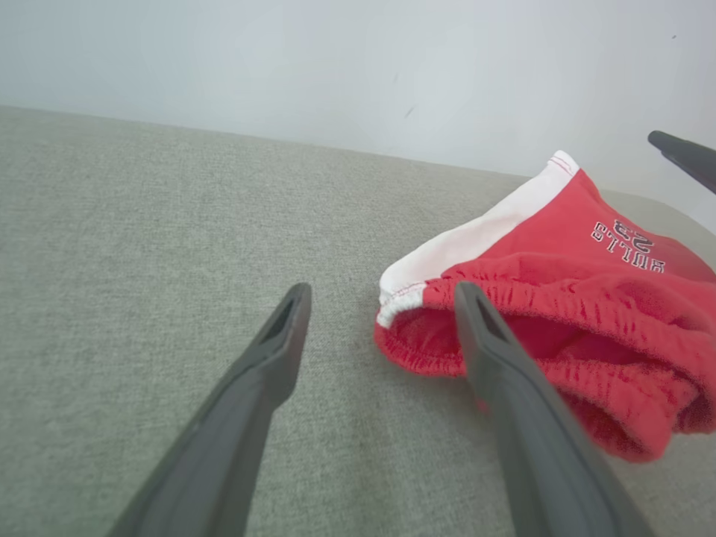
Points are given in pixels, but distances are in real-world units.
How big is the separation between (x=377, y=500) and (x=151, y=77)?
0.442 metres

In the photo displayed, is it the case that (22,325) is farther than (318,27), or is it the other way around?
(318,27)

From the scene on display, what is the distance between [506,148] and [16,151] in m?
0.565

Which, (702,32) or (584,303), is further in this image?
(702,32)

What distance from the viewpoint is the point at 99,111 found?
39.2 centimetres

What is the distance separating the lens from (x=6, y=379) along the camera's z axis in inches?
4.45

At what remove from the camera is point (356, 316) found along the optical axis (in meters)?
0.167

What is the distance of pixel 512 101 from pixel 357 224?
16.38 inches

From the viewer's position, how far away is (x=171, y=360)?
13.0 cm

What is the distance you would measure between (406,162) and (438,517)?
0.294m

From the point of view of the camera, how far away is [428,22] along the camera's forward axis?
0.416 meters

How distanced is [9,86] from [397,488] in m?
0.492

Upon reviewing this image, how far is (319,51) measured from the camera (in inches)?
16.13

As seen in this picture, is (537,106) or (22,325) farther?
(537,106)

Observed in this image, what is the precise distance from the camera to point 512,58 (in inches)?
18.45

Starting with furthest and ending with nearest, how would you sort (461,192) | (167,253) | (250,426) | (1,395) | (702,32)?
(702,32)
(461,192)
(167,253)
(1,395)
(250,426)

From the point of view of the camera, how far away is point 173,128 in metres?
0.268

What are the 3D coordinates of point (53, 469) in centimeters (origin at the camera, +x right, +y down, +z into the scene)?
(-8.5, 5.6, 9.9)

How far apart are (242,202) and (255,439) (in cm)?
16.7

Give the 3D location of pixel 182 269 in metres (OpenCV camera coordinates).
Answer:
(-0.077, 0.001, 0.163)

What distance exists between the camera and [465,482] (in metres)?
0.125

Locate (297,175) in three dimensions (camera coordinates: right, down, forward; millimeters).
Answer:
(-41, -65, 260)

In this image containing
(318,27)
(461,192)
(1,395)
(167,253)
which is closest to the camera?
(1,395)
